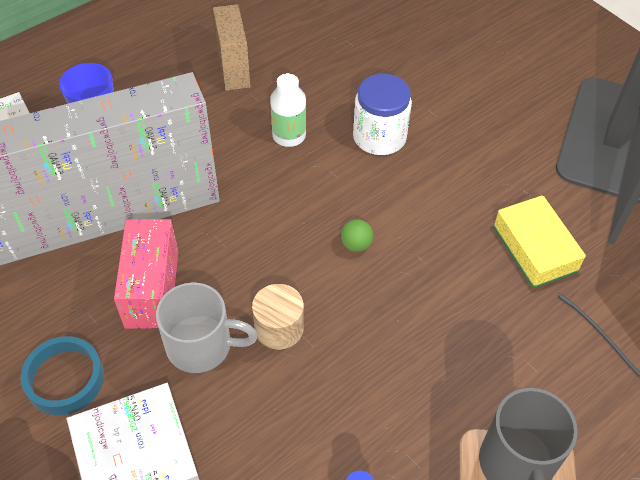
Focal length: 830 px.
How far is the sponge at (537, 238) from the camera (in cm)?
108.8
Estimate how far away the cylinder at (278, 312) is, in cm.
101.2
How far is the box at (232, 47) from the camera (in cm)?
121.0
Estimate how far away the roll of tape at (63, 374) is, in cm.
92.3
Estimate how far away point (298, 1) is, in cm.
140.3
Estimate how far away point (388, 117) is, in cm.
114.3
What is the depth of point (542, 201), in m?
1.11
